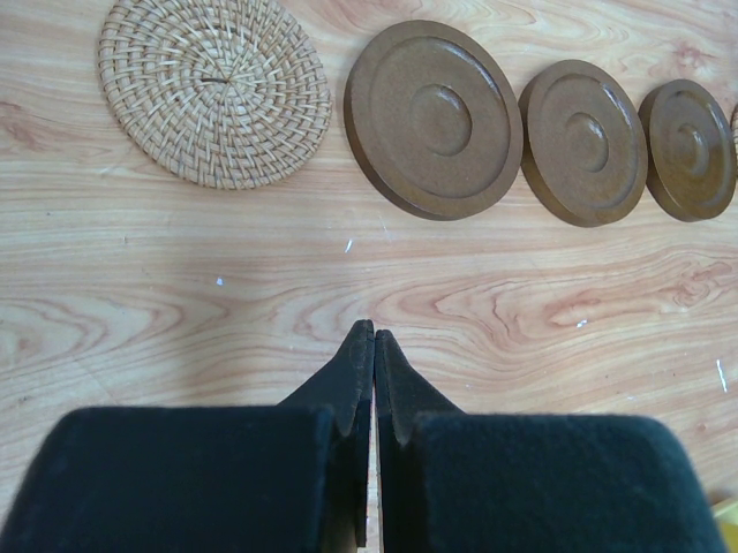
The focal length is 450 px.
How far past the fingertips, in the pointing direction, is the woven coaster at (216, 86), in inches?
4.4 in

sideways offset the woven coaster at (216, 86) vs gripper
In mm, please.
left: 74 mm

